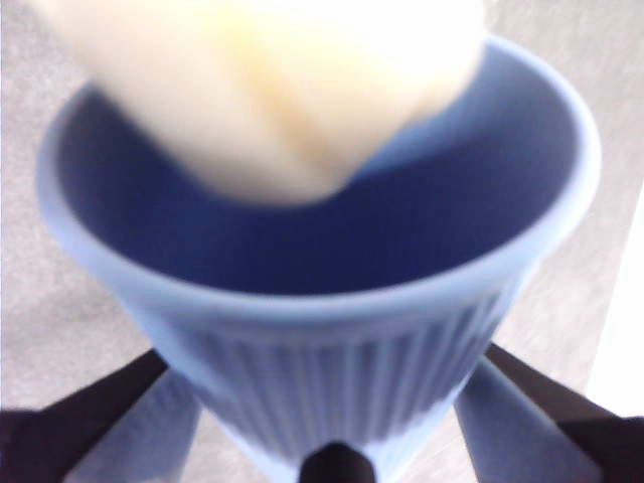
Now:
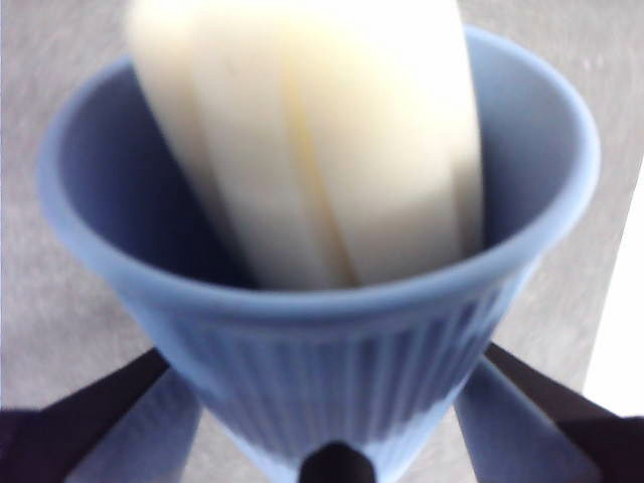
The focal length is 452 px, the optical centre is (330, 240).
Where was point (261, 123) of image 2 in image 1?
out of view
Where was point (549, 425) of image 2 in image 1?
on the gripper
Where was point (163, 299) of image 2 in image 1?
moved
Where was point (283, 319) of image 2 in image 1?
moved
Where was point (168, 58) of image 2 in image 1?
out of view
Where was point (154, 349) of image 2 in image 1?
on the gripper
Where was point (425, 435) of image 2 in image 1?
on the gripper
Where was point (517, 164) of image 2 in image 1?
moved
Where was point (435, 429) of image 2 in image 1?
on the gripper
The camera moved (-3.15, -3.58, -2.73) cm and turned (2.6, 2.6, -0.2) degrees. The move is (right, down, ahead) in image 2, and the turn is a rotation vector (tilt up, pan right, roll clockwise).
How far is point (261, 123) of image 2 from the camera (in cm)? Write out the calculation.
In image 1: out of view, so can't triangulate
Depth ≈ 9.1 cm
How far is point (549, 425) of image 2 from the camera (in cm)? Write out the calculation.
In image 1: it moves with the camera, so can't triangulate
Depth ≈ 5.8 cm
